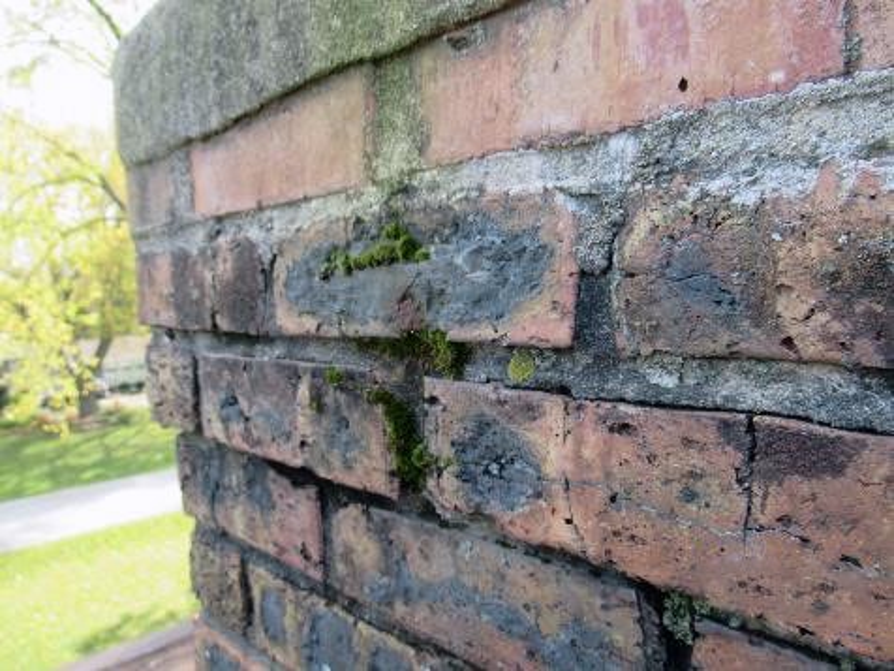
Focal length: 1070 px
Input: The red brick at (x=483, y=596) is less than 95 centimeters from camera, true?
Output: yes
Input: what's the real distance the spot at (x=840, y=393) to the red brick at (x=483, y=596)
Tell me briefly.
Output: roughly 22 centimeters
Input: Check the photo: how much farther is the spot at (x=260, y=179) than the spot at (x=594, y=504)? Tell me briefly.
Output: My estimate is 18 centimeters.
Input: How far away does the spot at (x=823, y=202) sit from the point where this was shot? Tell me briefly.
Output: 44 centimeters, roughly.
